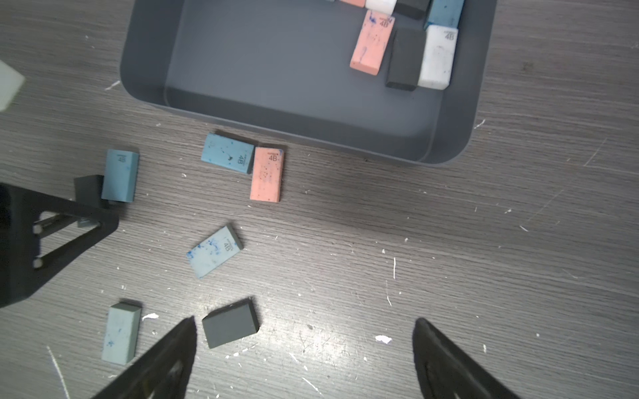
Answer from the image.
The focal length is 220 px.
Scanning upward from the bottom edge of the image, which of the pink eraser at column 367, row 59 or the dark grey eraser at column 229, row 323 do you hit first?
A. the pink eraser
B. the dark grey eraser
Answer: B
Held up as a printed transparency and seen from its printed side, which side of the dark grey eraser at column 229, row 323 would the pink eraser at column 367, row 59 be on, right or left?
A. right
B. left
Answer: A
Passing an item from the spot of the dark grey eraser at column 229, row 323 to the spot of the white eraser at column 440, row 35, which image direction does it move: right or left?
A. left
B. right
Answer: B
